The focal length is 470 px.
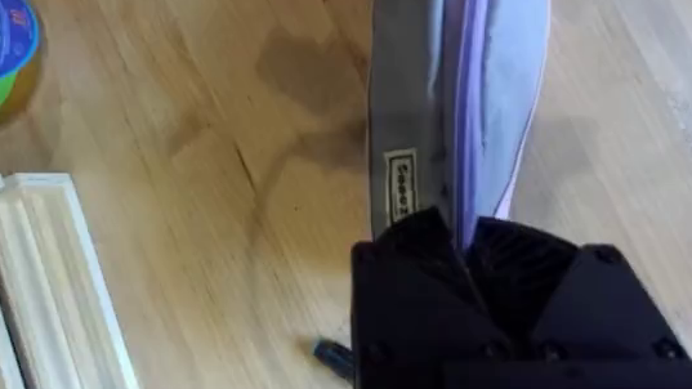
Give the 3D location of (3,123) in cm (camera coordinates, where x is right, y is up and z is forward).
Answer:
(-25.5, 5.3, 34.7)

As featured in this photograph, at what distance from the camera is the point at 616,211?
25.7 centimetres

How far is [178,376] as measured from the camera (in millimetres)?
318

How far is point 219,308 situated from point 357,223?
0.110 metres

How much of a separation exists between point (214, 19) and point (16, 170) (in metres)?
0.190

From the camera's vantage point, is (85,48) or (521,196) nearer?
(521,196)

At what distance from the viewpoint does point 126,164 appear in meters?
0.325

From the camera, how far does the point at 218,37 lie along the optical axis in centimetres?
30.7

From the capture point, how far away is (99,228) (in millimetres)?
331

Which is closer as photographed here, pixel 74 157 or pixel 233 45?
pixel 233 45

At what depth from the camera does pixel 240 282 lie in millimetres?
307

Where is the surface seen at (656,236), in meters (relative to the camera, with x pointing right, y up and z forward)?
(0.166, -0.022, 0.253)

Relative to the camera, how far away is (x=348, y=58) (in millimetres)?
288

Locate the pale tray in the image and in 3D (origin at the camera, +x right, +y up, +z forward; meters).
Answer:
(44, 305), at (-0.200, -0.074, 0.308)

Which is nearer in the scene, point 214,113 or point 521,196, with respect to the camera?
point 521,196

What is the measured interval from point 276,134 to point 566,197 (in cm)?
17.6

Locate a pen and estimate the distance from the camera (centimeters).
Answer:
[334, 358], 28.3 centimeters

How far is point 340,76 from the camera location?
290mm

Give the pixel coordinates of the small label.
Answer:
(402, 186)

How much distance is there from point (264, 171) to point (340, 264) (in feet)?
0.252
